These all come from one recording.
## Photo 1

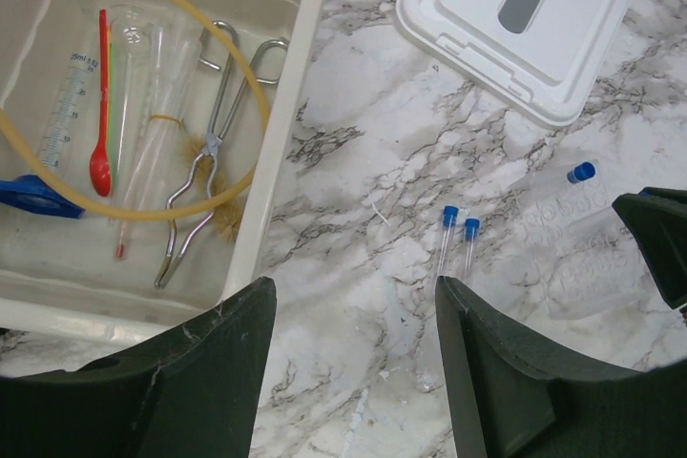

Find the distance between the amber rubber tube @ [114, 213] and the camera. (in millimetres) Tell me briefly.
The camera is 278 millimeters from the amber rubber tube @ [114, 213].
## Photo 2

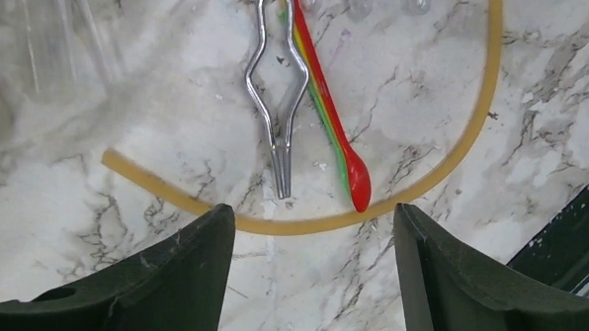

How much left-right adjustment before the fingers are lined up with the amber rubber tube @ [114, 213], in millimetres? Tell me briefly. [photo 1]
171 millimeters left, roughly.
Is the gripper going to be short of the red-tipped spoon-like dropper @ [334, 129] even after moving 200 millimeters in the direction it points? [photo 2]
No
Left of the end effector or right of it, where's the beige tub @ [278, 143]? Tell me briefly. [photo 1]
Left, I think.
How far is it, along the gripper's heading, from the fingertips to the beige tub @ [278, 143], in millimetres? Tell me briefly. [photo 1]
Looks like 85 millimeters.
